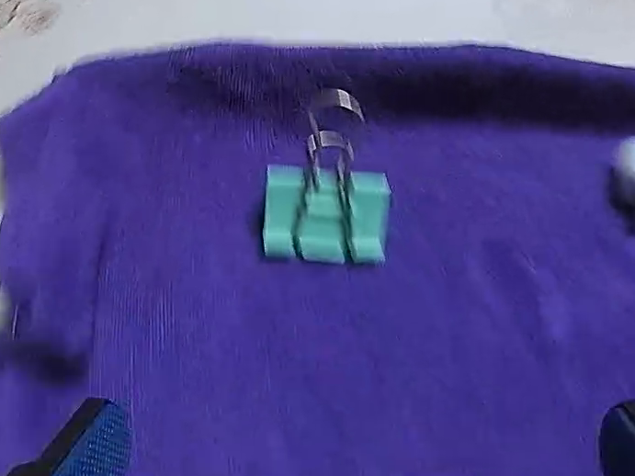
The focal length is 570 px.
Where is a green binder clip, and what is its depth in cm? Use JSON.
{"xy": [330, 216], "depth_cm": 18.6}
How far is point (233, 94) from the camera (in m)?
0.202
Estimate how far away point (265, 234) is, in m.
0.186
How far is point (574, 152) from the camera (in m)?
0.231
